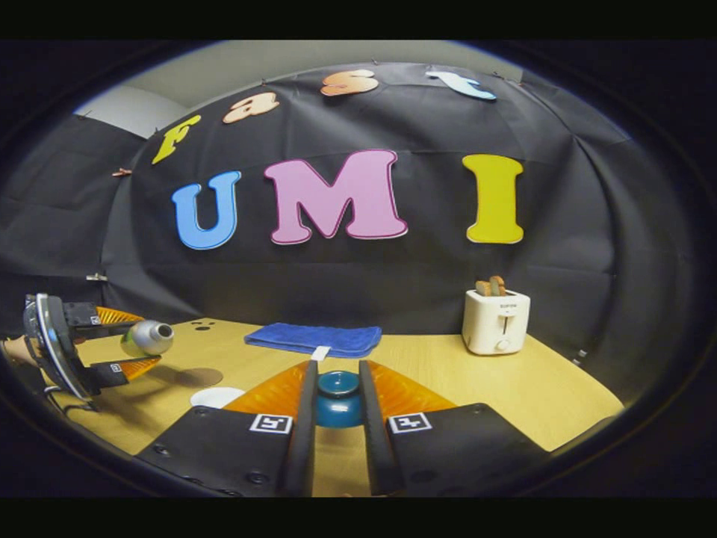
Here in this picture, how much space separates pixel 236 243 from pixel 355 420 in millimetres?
684

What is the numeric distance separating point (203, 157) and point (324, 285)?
705mm

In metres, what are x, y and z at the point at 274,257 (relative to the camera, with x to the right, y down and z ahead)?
(-0.240, -0.041, 0.621)

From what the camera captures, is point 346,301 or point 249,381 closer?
point 249,381

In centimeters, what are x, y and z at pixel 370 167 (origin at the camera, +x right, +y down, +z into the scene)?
(3.7, -28.6, 50.1)

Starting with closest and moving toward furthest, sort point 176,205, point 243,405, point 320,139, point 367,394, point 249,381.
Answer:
point 243,405, point 367,394, point 249,381, point 320,139, point 176,205

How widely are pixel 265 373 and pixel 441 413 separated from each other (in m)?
0.42

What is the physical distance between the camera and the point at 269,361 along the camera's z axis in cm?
44.8

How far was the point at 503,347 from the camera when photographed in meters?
0.37

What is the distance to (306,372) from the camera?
12.0 cm

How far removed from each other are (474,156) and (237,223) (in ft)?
2.32

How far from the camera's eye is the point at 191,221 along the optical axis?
626 mm

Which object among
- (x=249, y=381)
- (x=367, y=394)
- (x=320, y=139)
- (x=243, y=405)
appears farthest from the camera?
(x=320, y=139)

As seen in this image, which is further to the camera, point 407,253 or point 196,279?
point 196,279

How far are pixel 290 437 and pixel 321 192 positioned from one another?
22.63 inches

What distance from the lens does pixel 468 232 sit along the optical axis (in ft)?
1.60

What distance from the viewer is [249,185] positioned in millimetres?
571

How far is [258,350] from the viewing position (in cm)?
50.7

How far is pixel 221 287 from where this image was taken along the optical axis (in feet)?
2.27

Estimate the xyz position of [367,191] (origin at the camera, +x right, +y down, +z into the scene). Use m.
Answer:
(0.026, -0.214, 0.521)

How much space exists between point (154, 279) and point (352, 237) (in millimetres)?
933

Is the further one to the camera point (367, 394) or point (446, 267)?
point (446, 267)

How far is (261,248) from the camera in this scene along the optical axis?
2.040 feet
